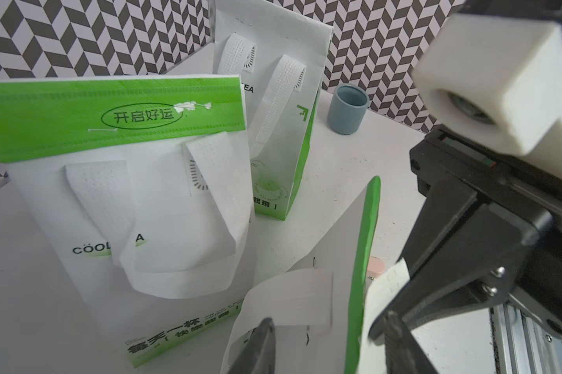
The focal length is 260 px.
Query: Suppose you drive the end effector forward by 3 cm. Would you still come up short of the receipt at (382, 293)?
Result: no
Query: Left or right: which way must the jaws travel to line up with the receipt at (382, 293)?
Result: Right, no doubt.
